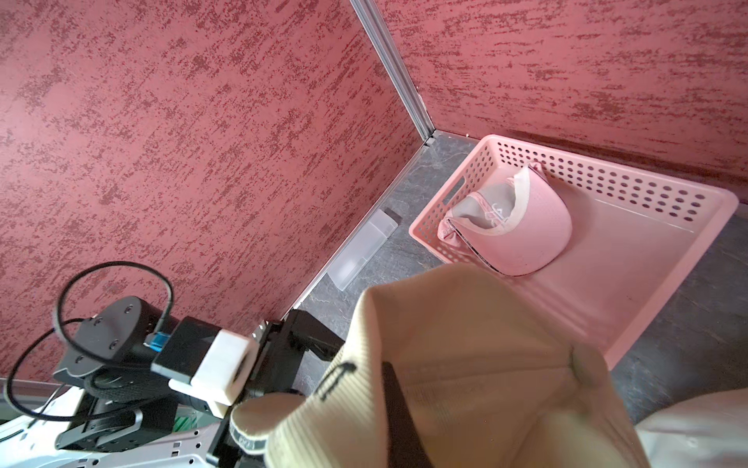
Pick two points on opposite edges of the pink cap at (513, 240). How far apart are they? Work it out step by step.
Physical span ≈ 17.6 cm
Edges: (481, 187), (533, 271)
Span in the image = √((533 - 481)² + (271 - 187)²) = 99 px
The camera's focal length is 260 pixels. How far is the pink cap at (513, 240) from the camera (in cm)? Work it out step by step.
Distance = focal length · physical span / span in the image = 260 · 17.6 / 99 = 46.2 cm
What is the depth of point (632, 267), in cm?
37.4
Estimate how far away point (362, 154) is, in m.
0.734
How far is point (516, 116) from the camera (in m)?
0.533
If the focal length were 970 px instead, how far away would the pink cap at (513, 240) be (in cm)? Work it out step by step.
Distance = focal length · physical span / span in the image = 970 · 17.6 / 99 = 172.4 cm
